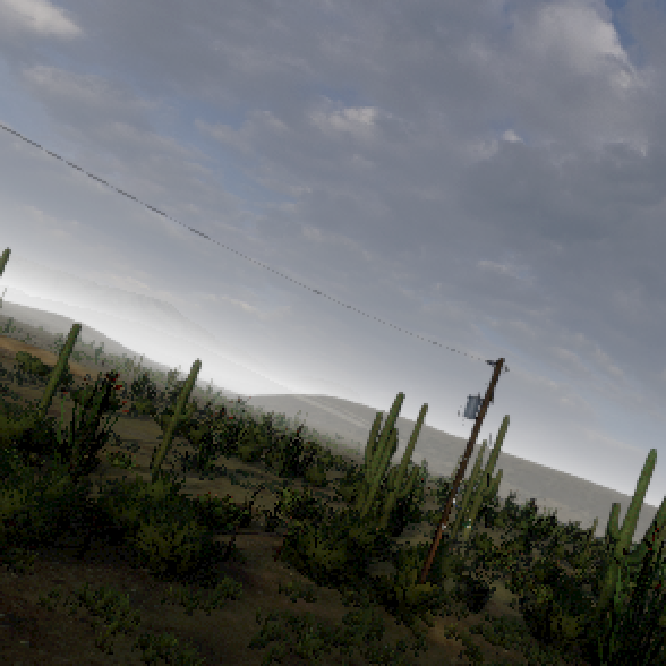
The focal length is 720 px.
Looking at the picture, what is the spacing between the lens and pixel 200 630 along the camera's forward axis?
1388 centimetres

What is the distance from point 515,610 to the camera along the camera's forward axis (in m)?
29.0

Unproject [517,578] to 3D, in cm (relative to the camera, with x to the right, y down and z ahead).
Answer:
(945, 1252, 3466)

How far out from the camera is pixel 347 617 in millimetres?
17937

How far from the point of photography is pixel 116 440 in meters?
42.2

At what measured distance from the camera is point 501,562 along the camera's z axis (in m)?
42.8

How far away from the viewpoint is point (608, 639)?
2119 cm

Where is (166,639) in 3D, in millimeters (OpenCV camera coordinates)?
(-2611, 5113, 12198)

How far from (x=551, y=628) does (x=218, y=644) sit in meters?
13.1

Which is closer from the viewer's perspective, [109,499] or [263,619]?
[263,619]

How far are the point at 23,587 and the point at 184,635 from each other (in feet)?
9.10

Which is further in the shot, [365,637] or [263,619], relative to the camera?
[365,637]

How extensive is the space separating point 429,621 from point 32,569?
10916 mm

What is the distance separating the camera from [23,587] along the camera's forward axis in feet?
42.7

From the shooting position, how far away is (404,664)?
15.2m

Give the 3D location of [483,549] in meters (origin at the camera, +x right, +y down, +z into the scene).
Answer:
(10.34, 14.69, 46.62)

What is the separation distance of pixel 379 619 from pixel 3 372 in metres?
57.8

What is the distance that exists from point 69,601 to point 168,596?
2.63 m

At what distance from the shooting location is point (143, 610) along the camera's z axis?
13879mm

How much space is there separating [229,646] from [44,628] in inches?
134
